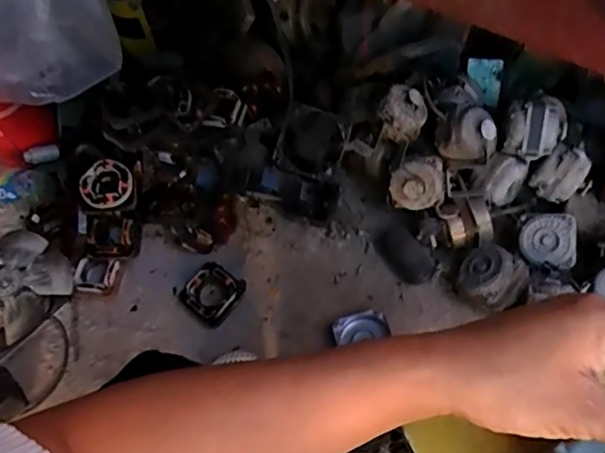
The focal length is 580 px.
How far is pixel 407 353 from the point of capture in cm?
28.2

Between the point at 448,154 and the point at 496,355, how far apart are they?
2.104 feet

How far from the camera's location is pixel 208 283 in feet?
3.018

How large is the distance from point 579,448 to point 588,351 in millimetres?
80

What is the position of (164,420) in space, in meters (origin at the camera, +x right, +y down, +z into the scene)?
(-0.068, 0.096, 0.286)

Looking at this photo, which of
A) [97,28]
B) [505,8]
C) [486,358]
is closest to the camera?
[486,358]

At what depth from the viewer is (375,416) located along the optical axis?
0.285 m

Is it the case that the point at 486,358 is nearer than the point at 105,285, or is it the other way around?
the point at 486,358

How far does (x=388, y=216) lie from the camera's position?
0.948m

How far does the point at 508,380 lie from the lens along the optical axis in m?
0.264

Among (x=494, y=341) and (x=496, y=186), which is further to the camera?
(x=496, y=186)

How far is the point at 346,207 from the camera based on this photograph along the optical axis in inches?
38.24

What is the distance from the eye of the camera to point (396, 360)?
0.921ft

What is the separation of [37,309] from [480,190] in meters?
0.696

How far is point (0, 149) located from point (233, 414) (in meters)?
0.920

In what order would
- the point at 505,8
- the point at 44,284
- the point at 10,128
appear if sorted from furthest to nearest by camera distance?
the point at 10,128
the point at 44,284
the point at 505,8

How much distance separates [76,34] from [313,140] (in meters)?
0.477

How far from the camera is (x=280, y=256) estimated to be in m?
0.950

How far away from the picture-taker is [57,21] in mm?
506

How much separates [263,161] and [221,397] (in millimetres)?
706

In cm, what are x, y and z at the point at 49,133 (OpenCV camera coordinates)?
(-44.2, -16.3, 100.8)

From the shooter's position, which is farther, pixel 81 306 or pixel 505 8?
pixel 81 306

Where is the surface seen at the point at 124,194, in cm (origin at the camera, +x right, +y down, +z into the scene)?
(-27.1, -4.9, 87.7)
